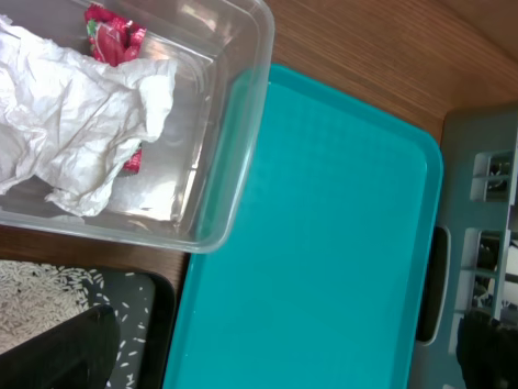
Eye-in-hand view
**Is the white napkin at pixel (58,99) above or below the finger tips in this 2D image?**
In the 2D image, the white napkin at pixel (58,99) is above the finger tips.

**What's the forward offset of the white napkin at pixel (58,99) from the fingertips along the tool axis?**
Something like 7.1in.

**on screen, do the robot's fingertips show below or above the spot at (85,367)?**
The robot's fingertips appear above the spot at (85,367) in the photo.

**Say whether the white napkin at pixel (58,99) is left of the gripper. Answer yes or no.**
yes

